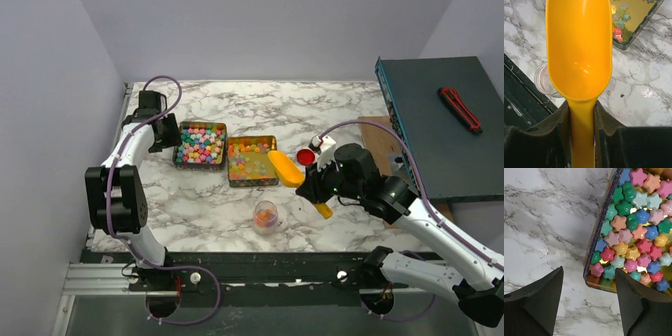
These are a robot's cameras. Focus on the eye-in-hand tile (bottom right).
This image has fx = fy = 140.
Judging by the image, how wide do you think the candies @ 643,220 is?
1.9cm
depth of the candies @ 643,220
20.3cm
